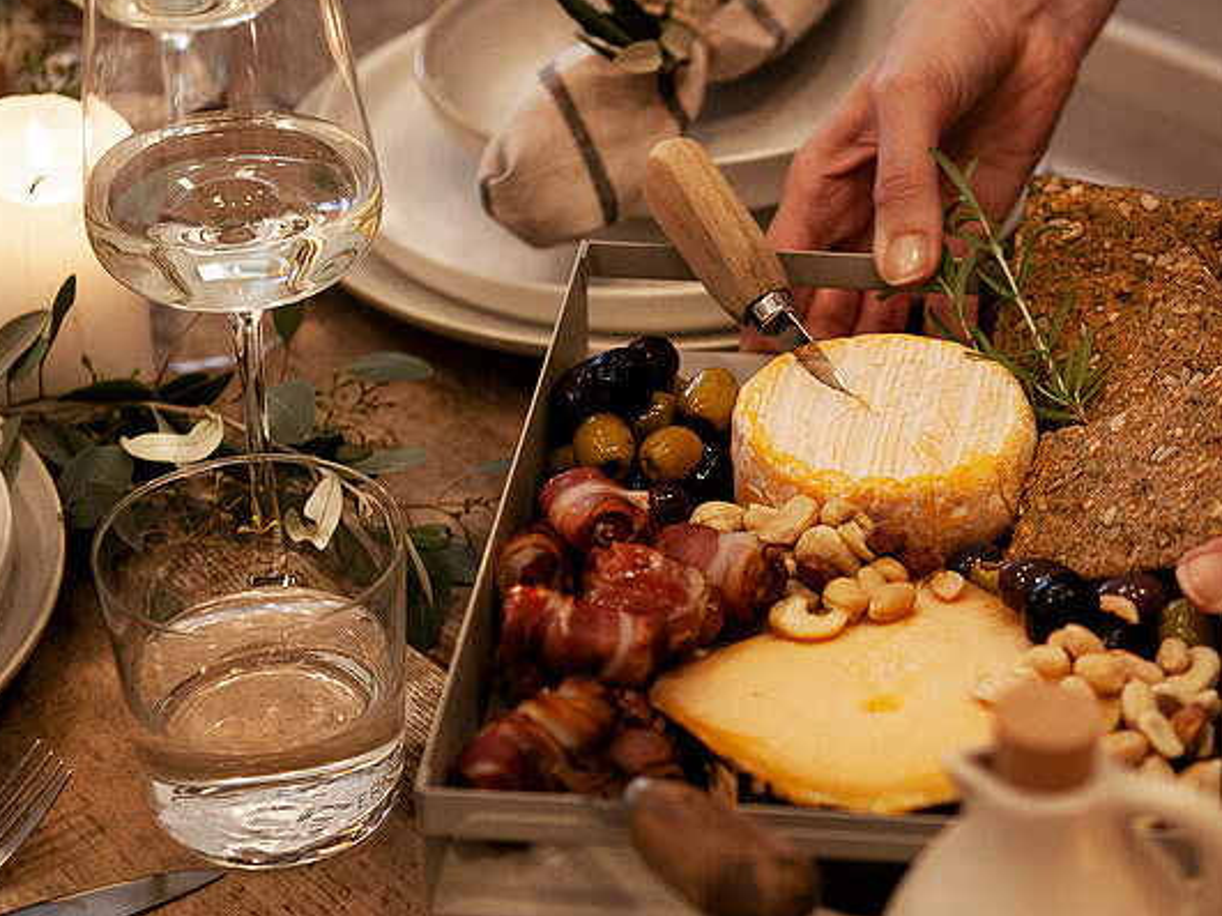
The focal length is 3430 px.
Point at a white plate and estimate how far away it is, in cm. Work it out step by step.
Pixel: (730, 116)
Edges: (417, 44), (857, 79)
Apparent span = sqrt((857 - 417)^2 + (79 - 44)^2) = 441 px
Physical span ≈ 18.0 cm
Distance from the camera = focal length * physical span / apparent span = 3430 * 18.0 / 441 = 140.0 cm
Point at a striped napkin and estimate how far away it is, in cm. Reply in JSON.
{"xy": [707, 37], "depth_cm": 132.9}
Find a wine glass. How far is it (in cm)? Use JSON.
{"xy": [224, 109], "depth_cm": 108.7}
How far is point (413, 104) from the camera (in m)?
1.40
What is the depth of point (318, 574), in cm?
108.0
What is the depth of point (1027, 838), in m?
0.82
